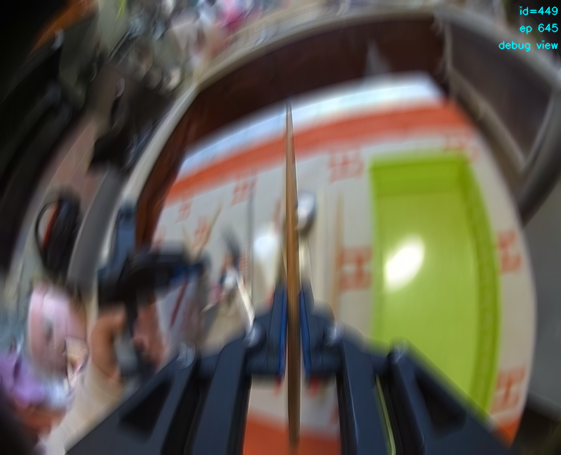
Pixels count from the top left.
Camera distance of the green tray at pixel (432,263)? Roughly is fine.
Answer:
0.18 m
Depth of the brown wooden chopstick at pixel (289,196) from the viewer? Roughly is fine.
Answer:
0.14 m
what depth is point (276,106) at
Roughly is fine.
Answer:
0.86 m
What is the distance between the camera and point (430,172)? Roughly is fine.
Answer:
0.19 m
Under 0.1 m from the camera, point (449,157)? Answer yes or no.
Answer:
no
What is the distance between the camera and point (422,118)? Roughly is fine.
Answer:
0.24 m
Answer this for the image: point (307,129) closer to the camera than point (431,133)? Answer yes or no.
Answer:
no
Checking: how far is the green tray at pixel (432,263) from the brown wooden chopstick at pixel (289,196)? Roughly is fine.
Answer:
0.16 m
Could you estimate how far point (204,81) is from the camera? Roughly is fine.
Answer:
0.71 m
